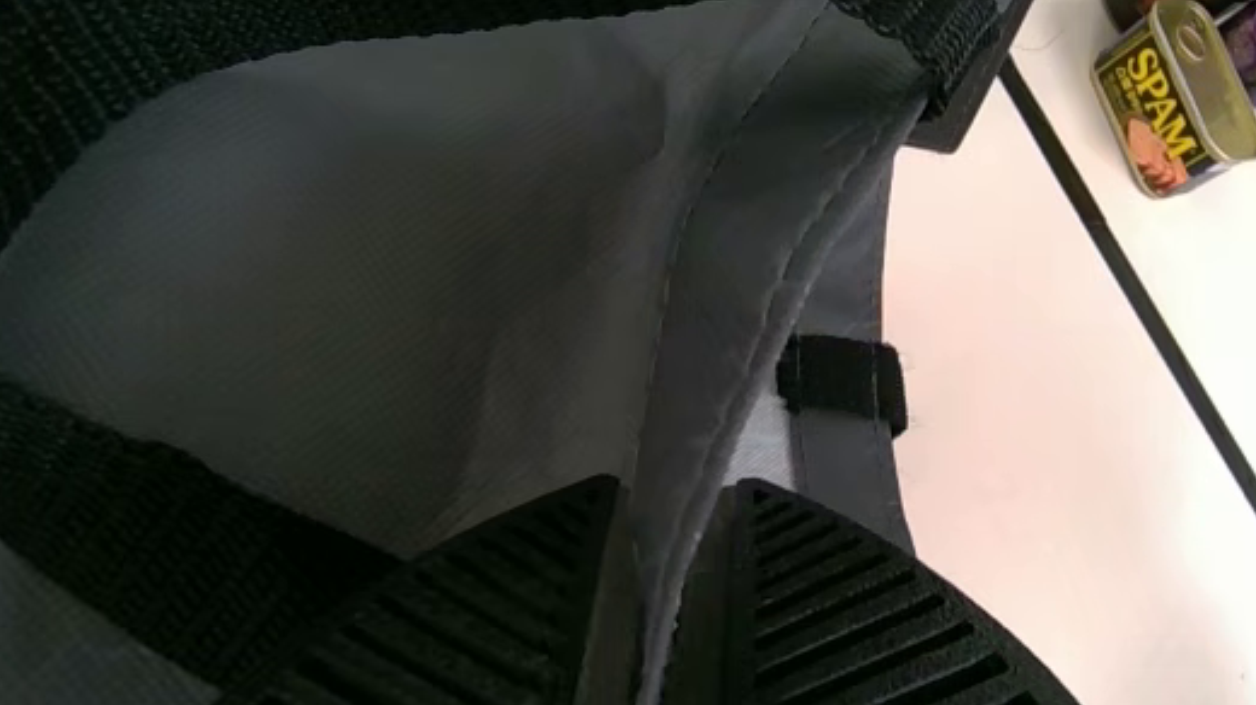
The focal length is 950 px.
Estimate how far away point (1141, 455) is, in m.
0.440
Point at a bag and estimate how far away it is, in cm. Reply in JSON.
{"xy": [428, 199], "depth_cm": 21.3}
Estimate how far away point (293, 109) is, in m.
0.201
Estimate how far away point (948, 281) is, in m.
0.406
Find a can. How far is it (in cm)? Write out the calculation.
Pixel: (1167, 85)
Edge pixels: (1140, 25), (1209, 176)
Size in pixels = sqrt((1209 - 1140)**2 + (176 - 25)**2) = 166 px
Physical size ~ 8.3 cm
Depth = focal length * physical size / size in pixels = 950 * 8.3 / 166 = 47.5 cm
